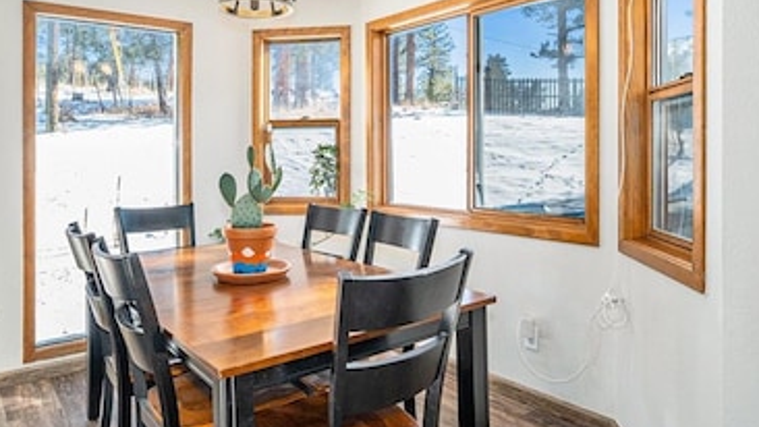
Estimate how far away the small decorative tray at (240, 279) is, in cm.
224.6
